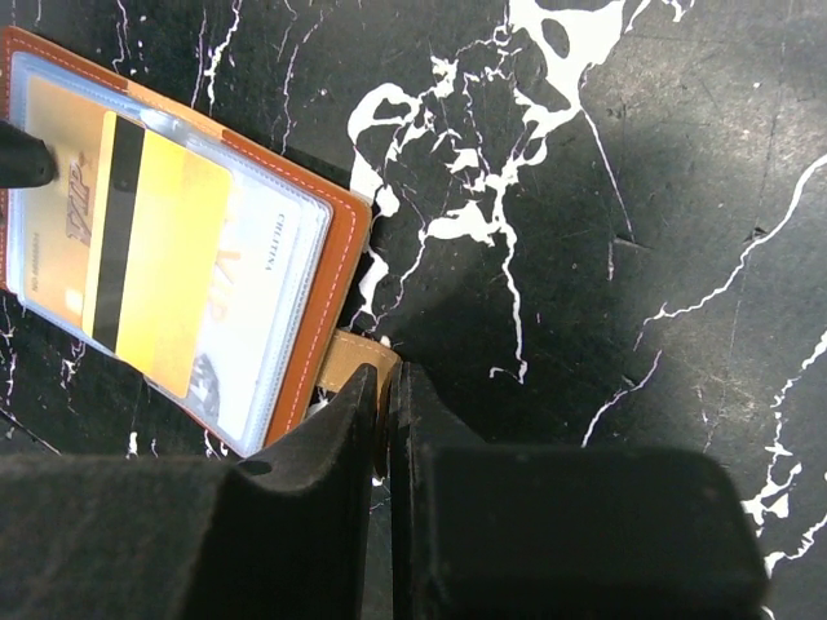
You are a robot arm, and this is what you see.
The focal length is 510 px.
<question>On which side should I place a label so it sits over the gold card at 61,116, right or left?
Options: right | left</question>
<answer>left</answer>
<question>From the camera's view, which way would the gold card at 61,116 have to be slid to move it toward the gripper, left or right?
Options: right | left</question>
<answer>right</answer>
<question>To shove the yellow credit card at 162,194 toward the middle of the image, which side of it do you press on, right or left?
Options: right | left</question>
<answer>left</answer>
